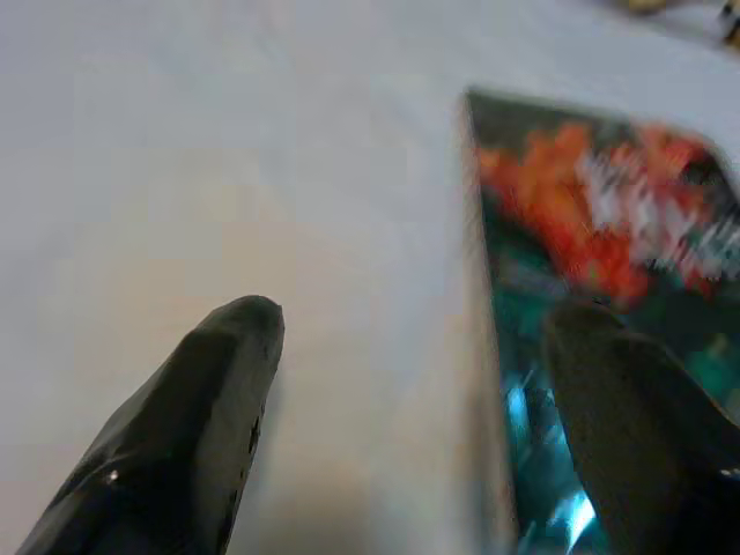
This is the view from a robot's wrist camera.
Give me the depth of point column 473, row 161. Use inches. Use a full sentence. The camera sees point column 473, row 161 at a depth of 7.8 inches.
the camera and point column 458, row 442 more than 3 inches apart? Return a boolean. true
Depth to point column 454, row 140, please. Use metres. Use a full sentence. The camera sees point column 454, row 140 at a depth of 0.204 metres.
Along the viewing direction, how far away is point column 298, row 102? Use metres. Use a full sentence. The range from the camera to point column 298, row 102 is 0.199 metres.
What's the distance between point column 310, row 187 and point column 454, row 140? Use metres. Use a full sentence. The distance separating point column 310, row 187 and point column 454, row 140 is roughly 0.072 metres.
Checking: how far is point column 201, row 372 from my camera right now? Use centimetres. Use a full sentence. The camera sees point column 201, row 372 at a depth of 6.7 centimetres.
